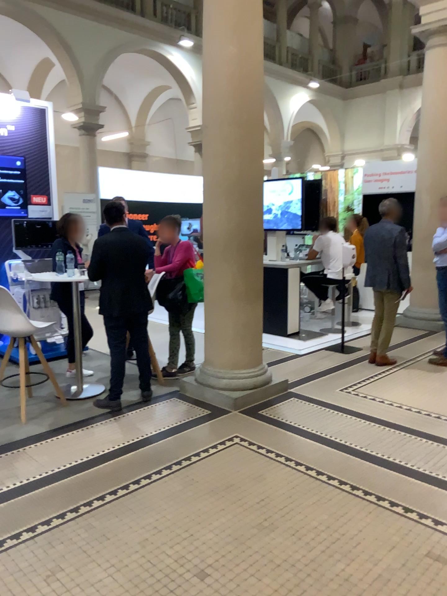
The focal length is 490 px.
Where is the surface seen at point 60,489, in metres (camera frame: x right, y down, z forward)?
(-0.95, 1.11, 2.85)

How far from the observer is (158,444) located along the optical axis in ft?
11.2

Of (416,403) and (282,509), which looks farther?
(416,403)

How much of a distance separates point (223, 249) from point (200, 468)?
5.88ft

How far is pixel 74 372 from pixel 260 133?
2.86 metres

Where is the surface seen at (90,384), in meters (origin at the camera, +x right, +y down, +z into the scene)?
(-1.25, 0.82, 4.61)

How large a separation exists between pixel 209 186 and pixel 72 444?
226cm

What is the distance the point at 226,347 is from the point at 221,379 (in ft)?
1.03

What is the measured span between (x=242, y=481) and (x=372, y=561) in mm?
892

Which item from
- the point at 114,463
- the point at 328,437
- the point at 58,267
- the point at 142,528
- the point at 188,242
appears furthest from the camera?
the point at 188,242

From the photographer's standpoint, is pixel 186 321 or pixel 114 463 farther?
pixel 186 321

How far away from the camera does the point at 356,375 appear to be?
4.91m

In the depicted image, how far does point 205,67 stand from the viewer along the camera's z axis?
3.98 metres

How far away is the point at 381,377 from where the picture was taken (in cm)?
484

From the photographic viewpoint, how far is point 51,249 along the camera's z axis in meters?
4.72

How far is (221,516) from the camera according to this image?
259cm

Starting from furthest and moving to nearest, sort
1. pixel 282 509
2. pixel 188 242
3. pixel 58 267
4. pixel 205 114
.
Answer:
pixel 188 242 > pixel 58 267 > pixel 205 114 > pixel 282 509

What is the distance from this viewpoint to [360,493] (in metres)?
2.80

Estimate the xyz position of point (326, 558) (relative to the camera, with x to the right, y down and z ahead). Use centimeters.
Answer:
(47, 120, 226)

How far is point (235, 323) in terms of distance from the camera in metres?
4.20

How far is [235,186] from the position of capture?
4.01 m

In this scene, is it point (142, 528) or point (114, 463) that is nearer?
point (142, 528)

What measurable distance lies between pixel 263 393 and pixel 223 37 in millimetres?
2960
